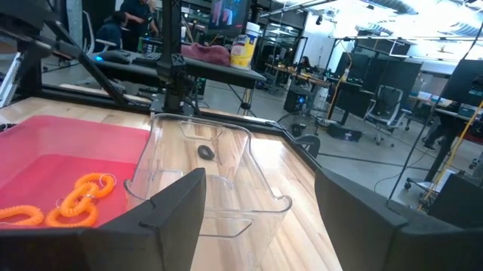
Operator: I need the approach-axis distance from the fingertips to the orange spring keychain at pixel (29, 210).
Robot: 5.5 in.
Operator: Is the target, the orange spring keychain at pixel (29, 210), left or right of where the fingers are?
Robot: The answer is left.
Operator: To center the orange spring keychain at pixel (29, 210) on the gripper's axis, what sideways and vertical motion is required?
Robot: It's 10.1 in to the left and 4.9 in down in the gripper's frame.
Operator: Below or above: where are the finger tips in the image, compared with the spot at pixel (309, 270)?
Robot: The finger tips appear above the spot at pixel (309, 270) in the image.
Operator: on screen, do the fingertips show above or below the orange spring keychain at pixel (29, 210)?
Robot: The fingertips appear above the orange spring keychain at pixel (29, 210) in the frame.
